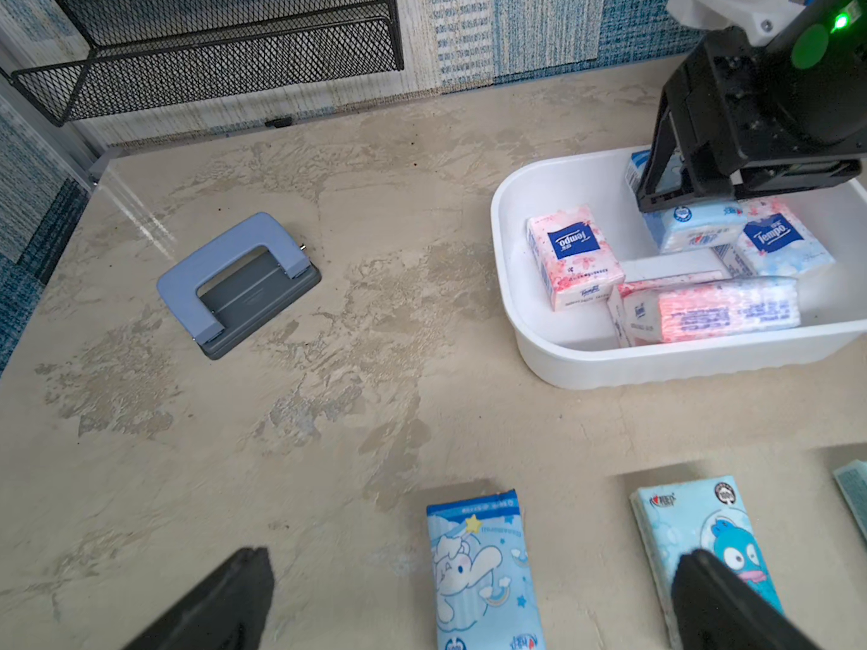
sideways alignment to the white storage box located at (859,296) (millimetres) = 249 right
the white storage box ahead of fingertips along the approach axis (millimetres) = 191
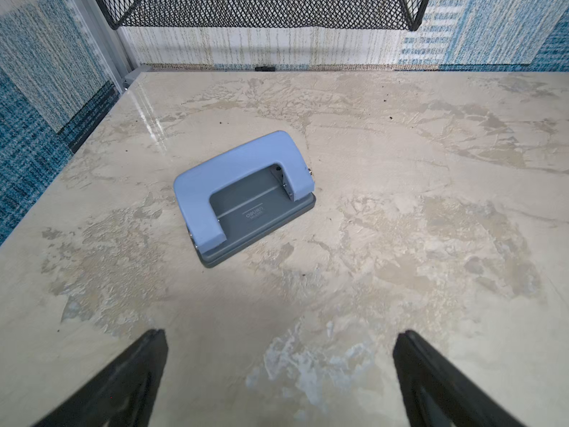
sideways alignment to the grey-blue plastic hole punch (millimetres) = 30 left
the grey-blue plastic hole punch ahead of fingertips along the approach axis (millimetres) = 123
